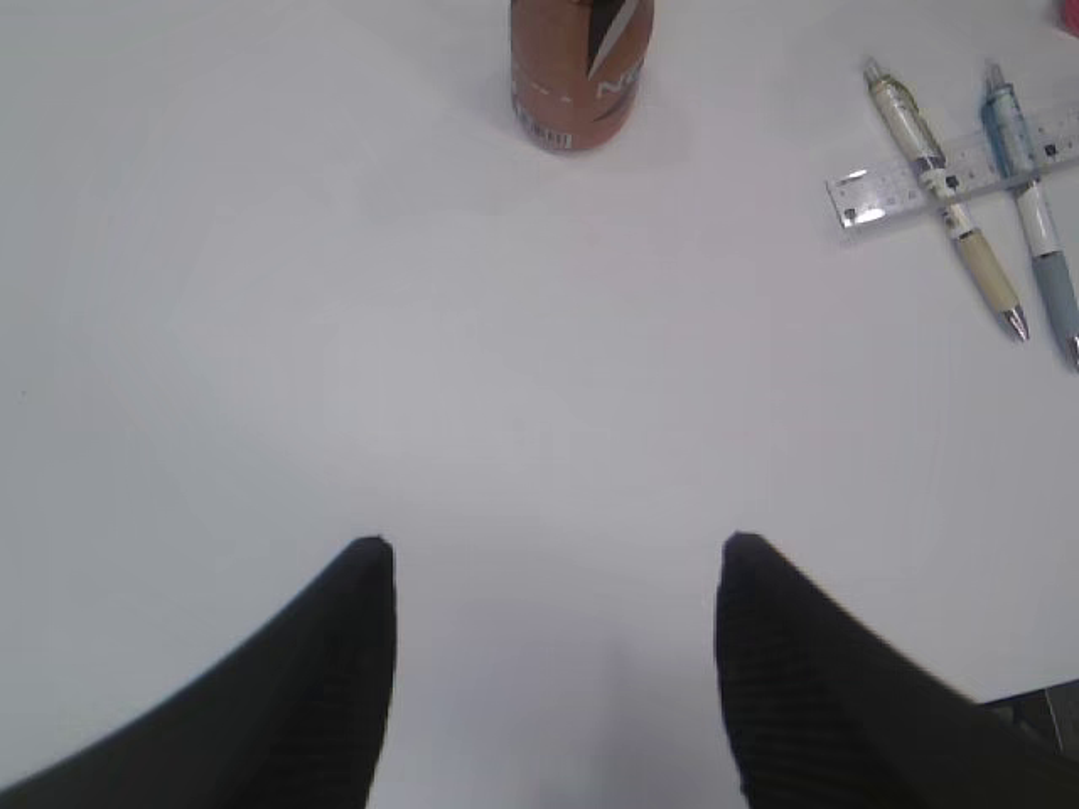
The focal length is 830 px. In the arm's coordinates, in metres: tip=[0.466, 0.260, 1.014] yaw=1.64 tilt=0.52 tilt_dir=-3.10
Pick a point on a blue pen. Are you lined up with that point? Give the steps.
Blue pen: at (1002, 117)
Where the gripper would land: (537, 532)
Gap right in the image ~ 0.215 m
Gap up in the image ~ 0.193 m
Image right, in the arm's axes = (cos(yaw), sin(yaw)) = (cos(1.64), sin(1.64)) = (-0.069, 0.998)
Image up, in the arm's axes = (-sin(yaw), cos(yaw)) = (-0.998, -0.069)
Move = gap right * image right + gap up * image up = 0.215 * (-0.069, 0.998) + 0.193 * (-0.998, -0.069) = (-0.207, 0.201) m
Target = tip + move = (0.466, 0.260) + (-0.207, 0.201) = (0.259, 0.461) m
Length of the move = sqrt((-0.207)**2 + 0.201**2) = 0.289 m
Lined up (within 0.02 m)? 0.289 >= 0.02, so no
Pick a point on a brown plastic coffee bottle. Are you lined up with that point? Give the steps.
Brown plastic coffee bottle: at (579, 49)
Where the gripper would land: (537, 532)
Gap right in the image ~ 0.013 m
Gap up in the image ~ 0.177 m
Image right, in the arm's axes = (cos(yaw), sin(yaw)) = (cos(1.64), sin(1.64)) = (-0.069, 0.998)
Image up, in the arm's axes = (-sin(yaw), cos(yaw)) = (-0.998, -0.069)
Move = gap right * image right + gap up * image up = 0.013 * (-0.069, 0.998) + 0.177 * (-0.998, -0.069) = (-0.178, 0.001) m
Target = tip + move = (0.466, 0.260) + (-0.178, 0.001) = (0.288, 0.261) m
Length of the move = sqrt((-0.178)**2 + 0.001**2) = 0.178 m
Lined up (within 0.02 m)? 0.178 >= 0.02, so no
